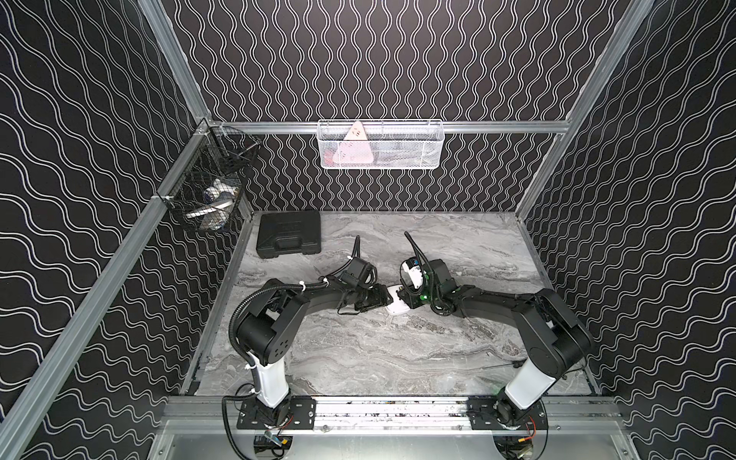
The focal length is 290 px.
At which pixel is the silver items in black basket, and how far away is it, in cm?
(217, 198), 87.7 cm
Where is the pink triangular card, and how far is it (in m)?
(355, 148), 0.882 m
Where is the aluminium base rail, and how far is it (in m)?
(179, 415), 0.770 m
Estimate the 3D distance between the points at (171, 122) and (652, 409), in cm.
141.9
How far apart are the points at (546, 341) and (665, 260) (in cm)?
41.4
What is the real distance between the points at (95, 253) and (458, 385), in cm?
91.3
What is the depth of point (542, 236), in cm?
113.2
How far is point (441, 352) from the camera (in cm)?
86.6
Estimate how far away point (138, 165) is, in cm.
67.2
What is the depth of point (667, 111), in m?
0.647
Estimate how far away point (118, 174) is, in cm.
61.9
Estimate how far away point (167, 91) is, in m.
0.783
